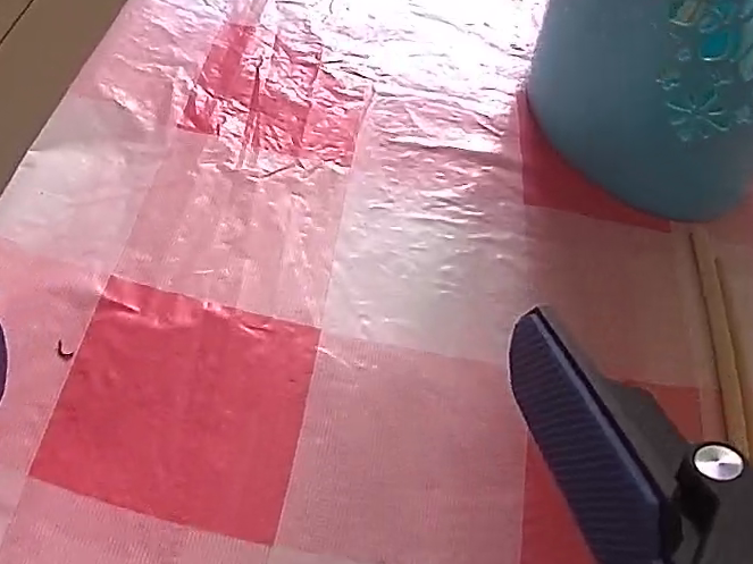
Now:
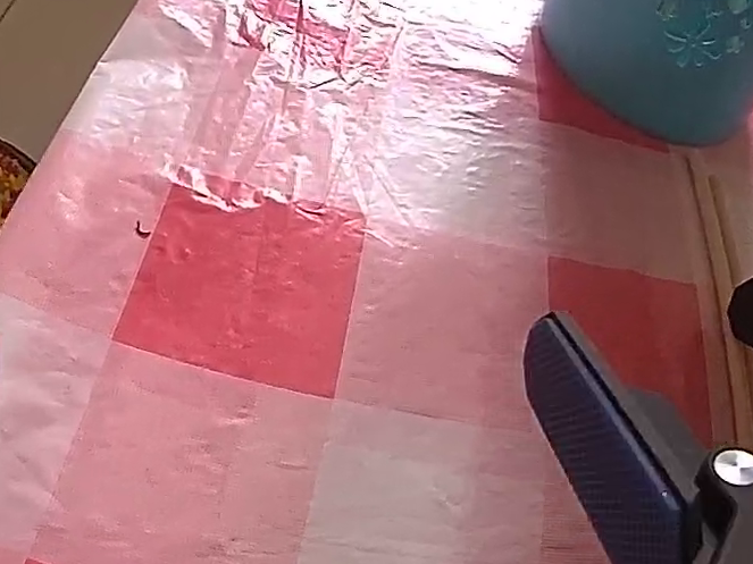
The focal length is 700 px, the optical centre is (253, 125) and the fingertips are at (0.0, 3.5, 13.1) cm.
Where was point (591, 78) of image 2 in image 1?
[582, 153]
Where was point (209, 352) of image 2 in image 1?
[135, 492]
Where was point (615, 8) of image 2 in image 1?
[609, 76]
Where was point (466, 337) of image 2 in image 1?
[429, 472]
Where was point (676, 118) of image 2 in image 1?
[678, 194]
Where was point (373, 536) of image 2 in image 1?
out of view
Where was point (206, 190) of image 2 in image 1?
[137, 304]
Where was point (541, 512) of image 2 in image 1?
out of view
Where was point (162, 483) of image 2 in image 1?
out of view
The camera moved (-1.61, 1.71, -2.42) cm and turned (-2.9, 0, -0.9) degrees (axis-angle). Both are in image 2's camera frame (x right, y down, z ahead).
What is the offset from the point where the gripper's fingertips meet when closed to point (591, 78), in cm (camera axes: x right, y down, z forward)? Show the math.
Same point in image 1: (582, 153)
Lens distortion: too large to triangulate
Estimated depth ≈ 23.5 cm
Right of the camera ≈ 12.4 cm
Down from the camera ≈ -1.7 cm
Offset = (right, down, depth) - fingertips = (12.4, -1.7, 23.5) - (0.0, 3.5, 13.1) = (12.4, -5.2, 10.4) cm
Is that point where the fingertips would close? no
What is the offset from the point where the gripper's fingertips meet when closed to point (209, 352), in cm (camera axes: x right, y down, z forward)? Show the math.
Same point in image 1: (135, 492)
Lens distortion: too large to triangulate
Estimated depth ≈ 16.1 cm
Right of the camera ≈ -1.1 cm
Down from the camera ≈ 5.4 cm
Offset = (right, down, depth) - fingertips = (-1.1, 5.4, 16.1) - (0.0, 3.5, 13.1) = (-1.1, 1.9, 3.0) cm
Is that point where the fingertips would close? no
